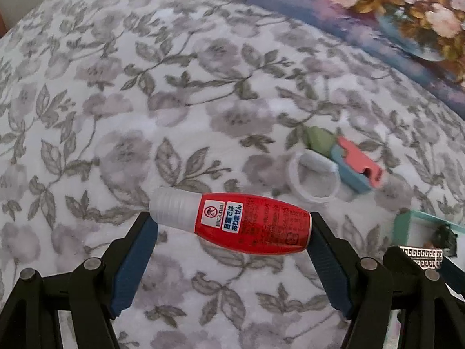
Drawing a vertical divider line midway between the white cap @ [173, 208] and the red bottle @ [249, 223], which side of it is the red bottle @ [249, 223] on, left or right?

right

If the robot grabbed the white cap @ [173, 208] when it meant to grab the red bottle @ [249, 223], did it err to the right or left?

left

